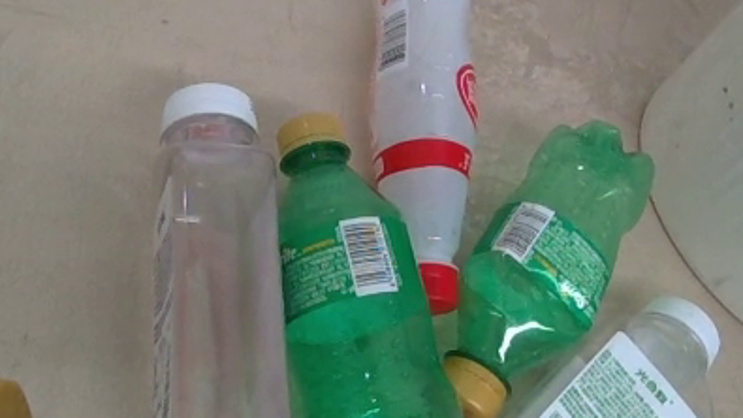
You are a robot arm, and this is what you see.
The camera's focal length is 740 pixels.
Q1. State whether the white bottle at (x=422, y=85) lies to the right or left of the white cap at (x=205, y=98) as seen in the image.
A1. Right

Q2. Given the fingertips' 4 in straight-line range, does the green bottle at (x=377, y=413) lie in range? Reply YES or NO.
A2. NO

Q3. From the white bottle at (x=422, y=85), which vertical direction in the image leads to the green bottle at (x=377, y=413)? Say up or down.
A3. Down

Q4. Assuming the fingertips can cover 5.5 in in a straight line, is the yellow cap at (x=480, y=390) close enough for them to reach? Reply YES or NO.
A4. NO

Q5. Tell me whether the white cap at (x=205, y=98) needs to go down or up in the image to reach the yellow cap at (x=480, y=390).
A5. Down

